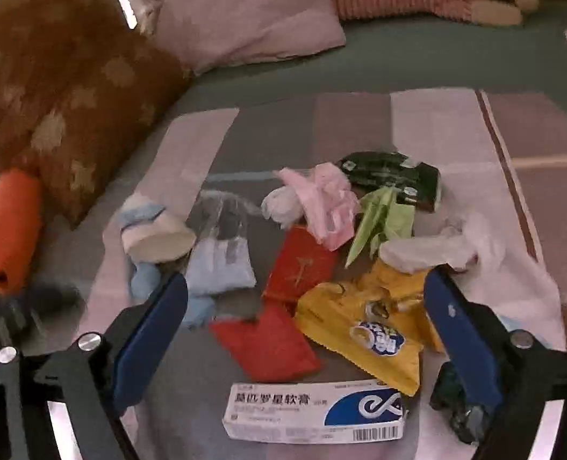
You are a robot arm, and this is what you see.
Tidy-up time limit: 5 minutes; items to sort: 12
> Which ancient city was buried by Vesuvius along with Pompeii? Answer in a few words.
Herculaneum
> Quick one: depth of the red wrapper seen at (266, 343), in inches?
10.3
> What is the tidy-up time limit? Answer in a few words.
5 minutes
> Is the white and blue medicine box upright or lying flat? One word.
Flat
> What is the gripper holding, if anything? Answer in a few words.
Nothing, it isn't holding anything
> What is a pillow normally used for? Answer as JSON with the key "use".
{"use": "resting the head on"}
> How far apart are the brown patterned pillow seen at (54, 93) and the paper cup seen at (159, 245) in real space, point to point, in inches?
14.3
